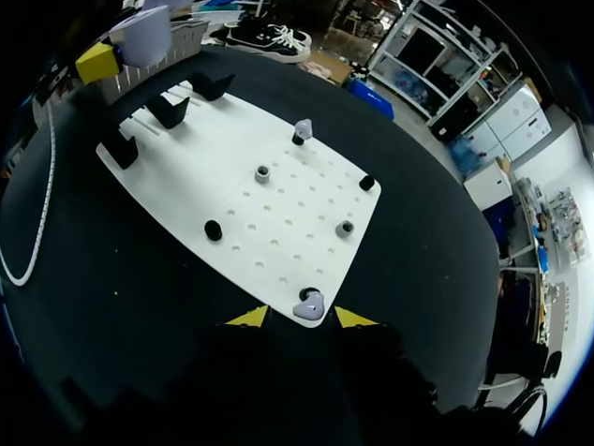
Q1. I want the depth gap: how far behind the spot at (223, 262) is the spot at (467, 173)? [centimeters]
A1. 178.2

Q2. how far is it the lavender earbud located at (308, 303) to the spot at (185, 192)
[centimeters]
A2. 12.3

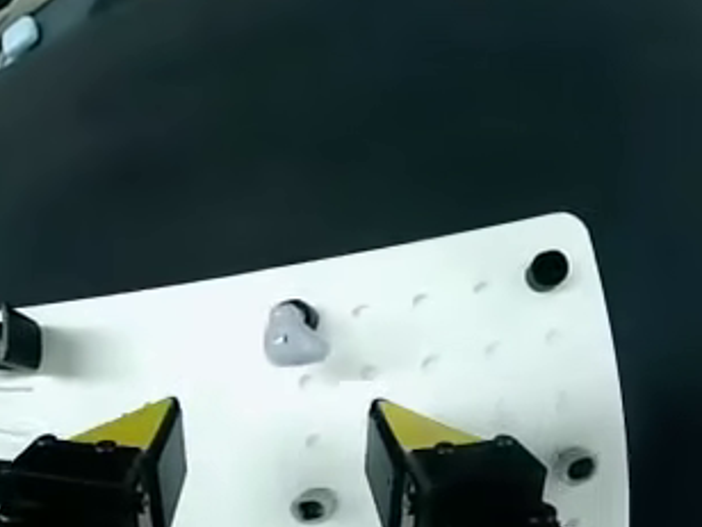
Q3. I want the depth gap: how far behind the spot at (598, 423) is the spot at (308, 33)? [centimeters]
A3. 6.7

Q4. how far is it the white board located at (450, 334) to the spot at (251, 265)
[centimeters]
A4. 7.6

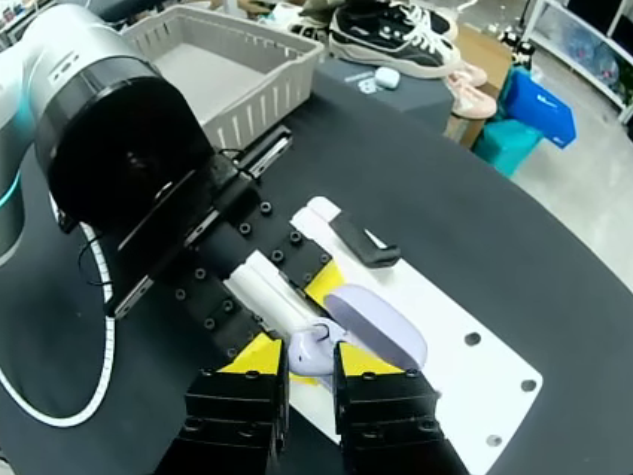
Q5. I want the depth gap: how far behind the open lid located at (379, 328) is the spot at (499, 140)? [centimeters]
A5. 84.3

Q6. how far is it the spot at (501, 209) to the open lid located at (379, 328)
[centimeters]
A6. 28.8

